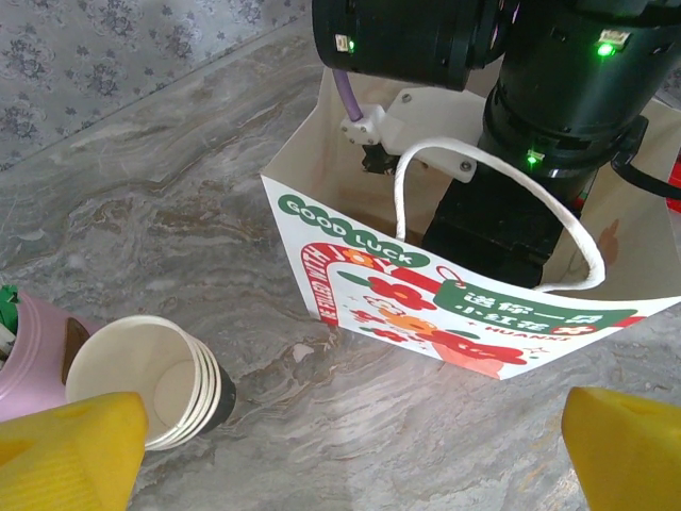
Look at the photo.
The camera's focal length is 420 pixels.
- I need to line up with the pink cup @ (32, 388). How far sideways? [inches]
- Maybe 9.5 inches left.
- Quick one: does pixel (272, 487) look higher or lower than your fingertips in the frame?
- Pixel (272, 487) is lower in the frame.
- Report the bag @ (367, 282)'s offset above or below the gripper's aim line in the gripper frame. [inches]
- It's 2.6 inches down.
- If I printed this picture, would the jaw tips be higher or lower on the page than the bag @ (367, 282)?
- The jaw tips are lower in the picture.
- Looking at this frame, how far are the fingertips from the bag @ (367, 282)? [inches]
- It measures 7.5 inches.
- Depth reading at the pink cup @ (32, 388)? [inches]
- I'd estimate 12.3 inches.
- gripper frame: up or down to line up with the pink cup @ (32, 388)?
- The gripper should go down.
